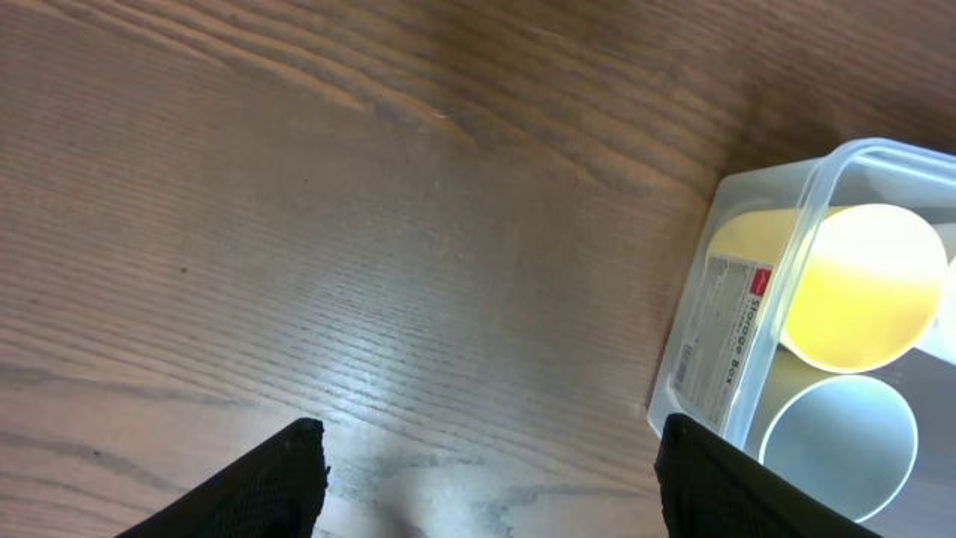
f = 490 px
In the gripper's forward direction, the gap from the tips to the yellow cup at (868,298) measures 13 centimetres.
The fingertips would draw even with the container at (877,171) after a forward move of 13 centimetres.
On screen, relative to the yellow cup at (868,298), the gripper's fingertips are lower.
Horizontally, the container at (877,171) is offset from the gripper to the right.
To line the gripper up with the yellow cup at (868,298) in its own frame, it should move 18 centimetres to the right and 4 centimetres down.
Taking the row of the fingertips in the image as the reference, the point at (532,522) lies below it.
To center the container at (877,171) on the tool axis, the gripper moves 17 centimetres to the right and 2 centimetres up.
